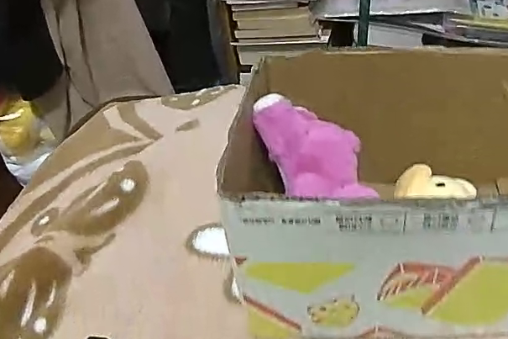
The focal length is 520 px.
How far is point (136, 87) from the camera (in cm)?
104.8
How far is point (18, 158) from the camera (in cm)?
100.4
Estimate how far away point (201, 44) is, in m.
1.11
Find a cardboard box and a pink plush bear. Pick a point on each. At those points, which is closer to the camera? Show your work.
Cardboard box: pixel (505, 260), depth ≈ 24.1 cm
Pink plush bear: pixel (313, 154), depth ≈ 29.3 cm
Comparison: 24.1 < 29.3
Closer: cardboard box
